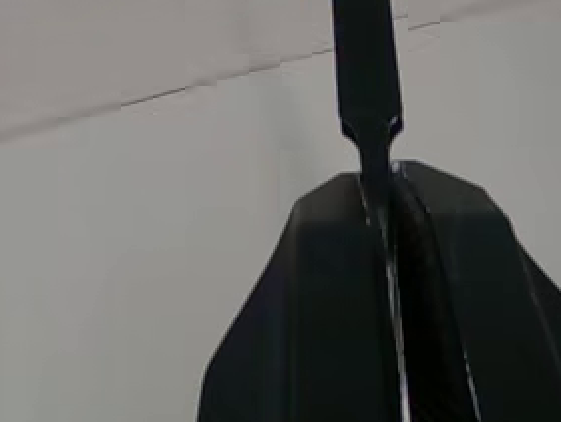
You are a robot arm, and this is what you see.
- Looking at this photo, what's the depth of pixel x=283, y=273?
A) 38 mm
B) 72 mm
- B)
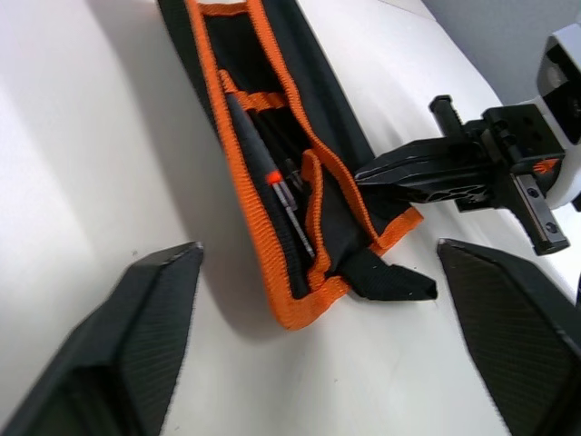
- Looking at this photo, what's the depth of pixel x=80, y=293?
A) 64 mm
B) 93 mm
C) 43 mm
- B)
